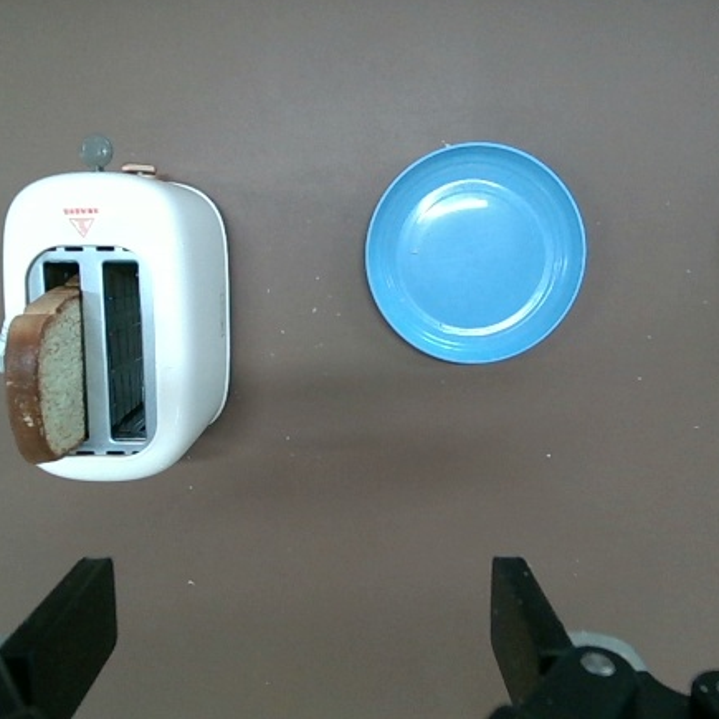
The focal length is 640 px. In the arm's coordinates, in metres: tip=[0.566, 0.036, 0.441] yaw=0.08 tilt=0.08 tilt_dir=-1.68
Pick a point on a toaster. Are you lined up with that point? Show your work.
Toaster: at (139, 238)
Where the gripper would land: (342, 317)
Offset right in the picture ≈ -0.134 m
Offset up in the picture ≈ 0.080 m
Picture right, in the arm's axes = (cos(yaw), sin(yaw)) = (cos(0.08), sin(0.08)) = (0.997, 0.080)
Picture up, in the arm's axes = (-sin(yaw), cos(yaw)) = (-0.080, 0.997)
Move = offset right * picture right + offset up * picture up = -0.134 * (0.997, 0.080) + 0.080 * (-0.080, 0.997) = (-0.140, 0.069) m
Target = tip + move = (0.566, 0.036) + (-0.140, 0.069) = (0.426, 0.105) m
Length of the move = sqrt((-0.140)^2 + 0.069^2) = 0.156 m
Lined up (within 0.02 m)? 0.156 >= 0.02, so no
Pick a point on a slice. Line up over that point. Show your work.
Slice: at (45, 338)
Where the gripper would land: (342, 317)
Offset right in the picture ≈ -0.177 m
Offset up in the picture ≈ 0.022 m (measured parallel to the ground, though from here the point appears below the landing spot)
Picture right, in the arm's axes = (cos(yaw), sin(yaw)) = (cos(0.08), sin(0.08)) = (0.997, 0.080)
Picture up, in the arm's axes = (-sin(yaw), cos(yaw)) = (-0.080, 0.997)
Move = offset right * picture right + offset up * picture up = -0.177 * (0.997, 0.080) + 0.022 * (-0.080, 0.997) = (-0.178, 0.008) m
Target = tip + move = (0.566, 0.036) + (-0.178, 0.008) = (0.388, 0.044) m
Length of the move = sqrt((-0.178)^2 + 0.008^2) = 0.178 m
Already lined up (within 0.02 m)? 0.178 >= 0.02, so no
